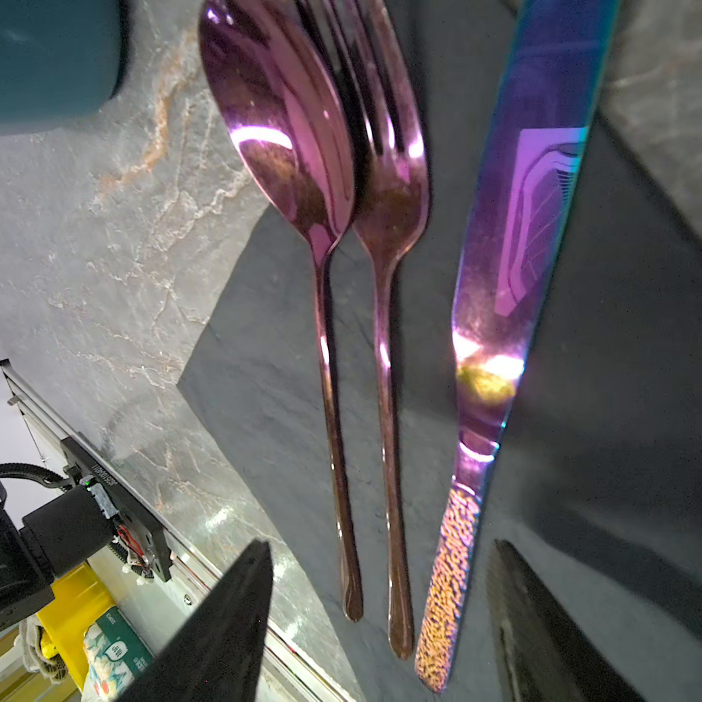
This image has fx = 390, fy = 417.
Query: Along the horizontal axis, is the end effector right of the spoon at (285, 121)?
Result: Yes
Query: From the spoon at (285, 121) to the fork at (388, 182): what is the 3D move in camera-relative left/right, up/down and forward/back?
Result: Right by 2.3 cm, down by 1.2 cm, forward by 0.2 cm
